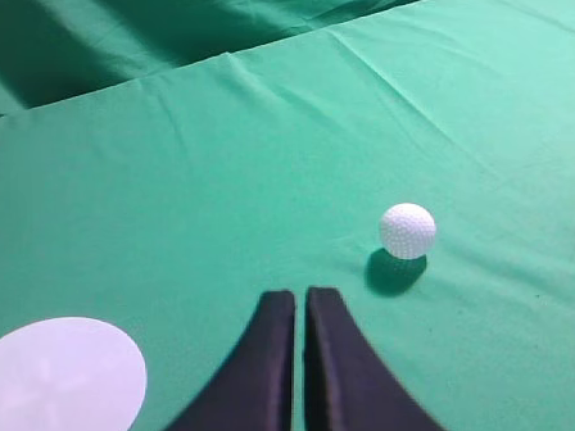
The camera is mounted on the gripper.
<question>Give me the range from the camera to point column 369, row 302. Reply in plain English.</question>
<answer>Point column 369, row 302 lies at roughly 43.5cm from the camera.</answer>
<question>What's the range from the camera to point column 321, row 375? Reply in plain English.</question>
<answer>From where the picture was taken, point column 321, row 375 is about 9.0cm away.</answer>
<question>In terms of distance to the camera, which is greater: point column 389, row 46 or point column 372, row 153? Reply in plain English.</question>
<answer>Measured from the camera, the farther of point column 389, row 46 and point column 372, row 153 is point column 389, row 46.</answer>
<question>Do you think point column 560, row 149 or point column 262, row 329 is closer to the camera? Reply in plain English.</question>
<answer>Between point column 560, row 149 and point column 262, row 329, the lens is nearest to point column 262, row 329.</answer>
<question>Point column 111, row 172: less than 30cm from camera? Yes or no?</question>
<answer>no</answer>
